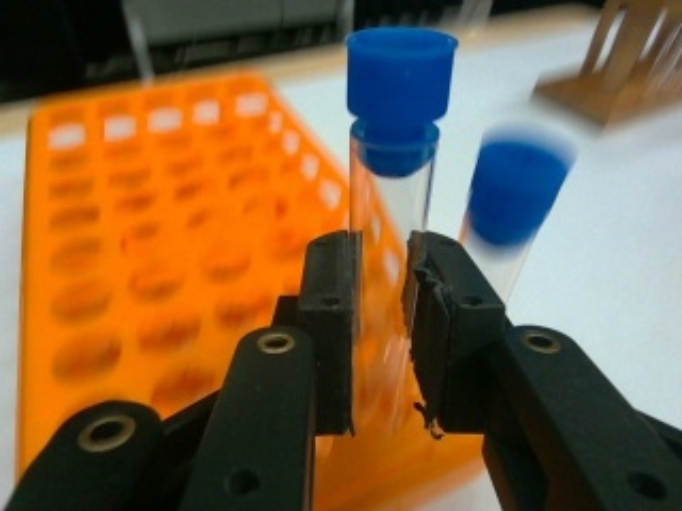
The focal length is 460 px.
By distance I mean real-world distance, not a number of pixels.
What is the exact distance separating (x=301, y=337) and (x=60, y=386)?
0.292 ft

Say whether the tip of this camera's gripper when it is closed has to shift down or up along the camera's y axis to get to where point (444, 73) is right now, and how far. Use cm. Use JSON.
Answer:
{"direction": "up", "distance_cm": 3.2}

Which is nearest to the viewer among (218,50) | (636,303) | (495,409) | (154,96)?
(495,409)

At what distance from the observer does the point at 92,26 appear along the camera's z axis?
1.778m

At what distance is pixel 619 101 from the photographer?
0.341 m

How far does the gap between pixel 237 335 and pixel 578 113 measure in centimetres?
32.0

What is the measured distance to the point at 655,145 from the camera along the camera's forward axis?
323 mm

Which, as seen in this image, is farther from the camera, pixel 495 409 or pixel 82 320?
pixel 82 320

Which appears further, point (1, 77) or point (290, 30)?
point (290, 30)

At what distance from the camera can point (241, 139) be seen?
0.726 ft

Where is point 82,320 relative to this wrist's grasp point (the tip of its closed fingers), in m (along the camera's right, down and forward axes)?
(-0.087, 0.012, 0.026)

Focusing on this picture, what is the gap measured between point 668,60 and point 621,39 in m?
0.072

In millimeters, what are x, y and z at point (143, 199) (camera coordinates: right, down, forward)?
(-79, -23, 185)

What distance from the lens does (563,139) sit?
0.327 m

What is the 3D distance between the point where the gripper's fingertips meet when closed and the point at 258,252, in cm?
6.3

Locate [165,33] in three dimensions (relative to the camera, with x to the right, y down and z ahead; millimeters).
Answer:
(-591, -747, 1541)

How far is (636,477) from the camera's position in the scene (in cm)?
4.8

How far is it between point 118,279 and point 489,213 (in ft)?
0.399

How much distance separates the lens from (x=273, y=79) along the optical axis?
43.9 cm

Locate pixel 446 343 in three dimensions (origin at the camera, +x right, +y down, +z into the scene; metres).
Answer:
(0.017, 0.014, 0.073)

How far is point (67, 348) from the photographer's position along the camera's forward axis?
13.2cm

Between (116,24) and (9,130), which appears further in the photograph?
(116,24)

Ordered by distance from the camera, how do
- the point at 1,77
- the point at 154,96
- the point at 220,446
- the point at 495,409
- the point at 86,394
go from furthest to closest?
the point at 1,77 → the point at 154,96 → the point at 86,394 → the point at 495,409 → the point at 220,446

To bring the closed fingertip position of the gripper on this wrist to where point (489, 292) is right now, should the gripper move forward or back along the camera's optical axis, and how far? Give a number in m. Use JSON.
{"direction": "back", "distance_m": 0.039}

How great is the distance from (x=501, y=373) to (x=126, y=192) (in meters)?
0.169

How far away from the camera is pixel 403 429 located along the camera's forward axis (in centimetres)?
10.7

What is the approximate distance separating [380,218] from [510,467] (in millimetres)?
41
